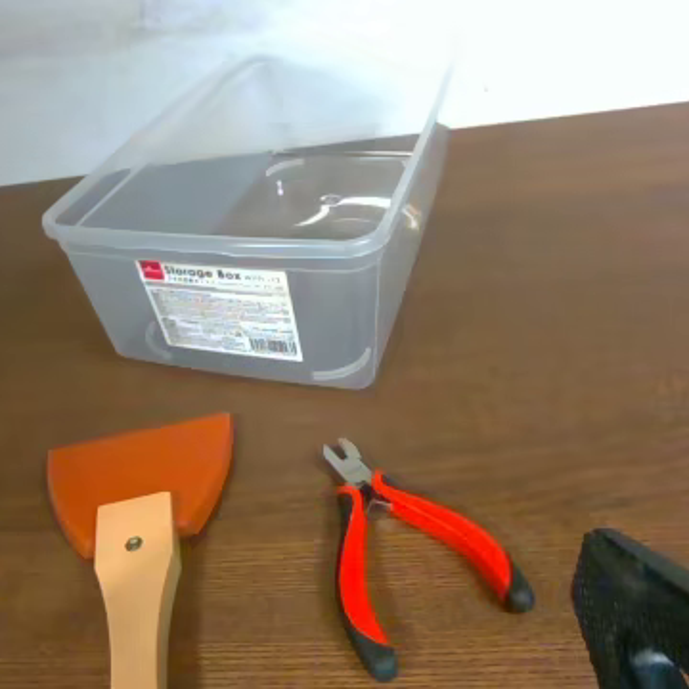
Along the approach direction, how far must the gripper still advance to reach the pale wooden handle?
Answer:
11.2 centimeters.
In the wrist camera's image, what's the vertical gap between the pale wooden handle and the gripper's pointing direction?
Answer:
12.6 centimeters down.
What lateral offset do the fingertips have to make up to be aligned with the pale wooden handle?
Answer:
5.9 centimeters left.
Is the gripper going to be short of the red-handled pliers even after moving 6 centimeters in the direction it points? Return a boolean.
Answer:
True
Tell me the sideways offset of the red-handled pliers relative to the end effector.
Answer:
6.6 centimeters right.
